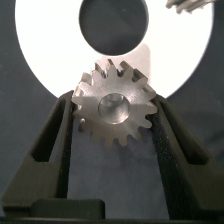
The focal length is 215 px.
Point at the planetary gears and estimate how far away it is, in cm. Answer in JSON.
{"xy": [114, 111], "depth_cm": 11.1}
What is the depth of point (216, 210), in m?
0.063
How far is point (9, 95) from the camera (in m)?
0.167
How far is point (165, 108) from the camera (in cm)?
10.4
